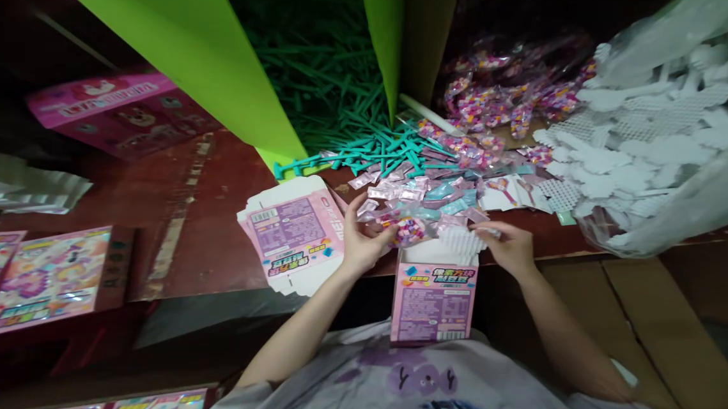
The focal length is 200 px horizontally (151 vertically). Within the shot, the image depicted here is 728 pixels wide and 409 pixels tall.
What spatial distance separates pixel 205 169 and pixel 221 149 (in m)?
0.075

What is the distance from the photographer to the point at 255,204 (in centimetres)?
45.5

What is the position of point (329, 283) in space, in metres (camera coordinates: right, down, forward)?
(-0.042, 0.136, 0.269)

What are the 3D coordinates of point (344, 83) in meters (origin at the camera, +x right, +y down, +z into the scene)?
(-0.037, -0.350, 0.472)

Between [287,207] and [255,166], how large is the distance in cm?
17.5

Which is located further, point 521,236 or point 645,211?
point 645,211

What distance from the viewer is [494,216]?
380 mm

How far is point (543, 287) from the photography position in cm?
24.0

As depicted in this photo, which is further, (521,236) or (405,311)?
(405,311)

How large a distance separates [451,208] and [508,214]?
0.415ft

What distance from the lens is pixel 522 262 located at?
246mm

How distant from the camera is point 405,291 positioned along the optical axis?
12.44 inches

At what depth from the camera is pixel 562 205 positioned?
35.6 centimetres

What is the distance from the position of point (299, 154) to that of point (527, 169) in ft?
1.669

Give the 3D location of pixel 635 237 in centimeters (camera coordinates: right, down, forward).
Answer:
(50.3, 8.0, 29.2)

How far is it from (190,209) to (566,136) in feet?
2.699

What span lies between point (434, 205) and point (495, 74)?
43.0cm

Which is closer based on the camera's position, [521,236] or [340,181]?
[521,236]

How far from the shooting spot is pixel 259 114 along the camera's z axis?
37.9 cm

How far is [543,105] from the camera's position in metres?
0.423

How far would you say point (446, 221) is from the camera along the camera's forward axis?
375mm
